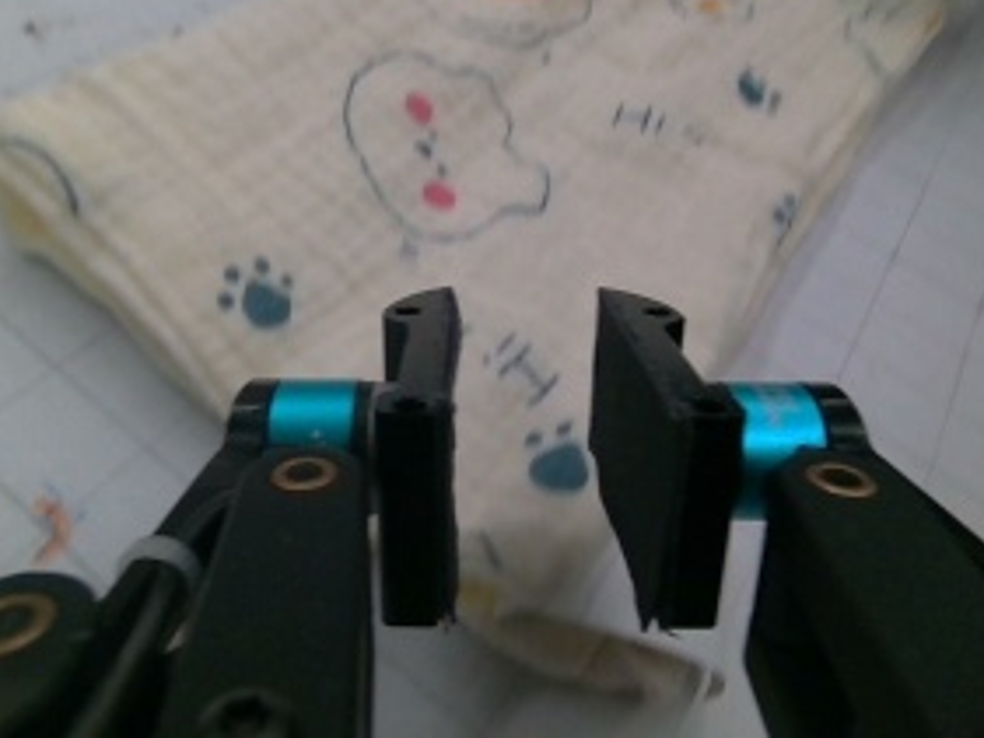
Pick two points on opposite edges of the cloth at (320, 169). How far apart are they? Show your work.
Physical size ~ 16.0 cm
Edges: (69, 80), (745, 322)
Size in the image = sqrt((745 - 69)**2 + (322 - 80)**2) = 718 px
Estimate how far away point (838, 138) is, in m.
0.228
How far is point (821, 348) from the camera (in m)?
0.173
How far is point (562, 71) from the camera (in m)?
0.223
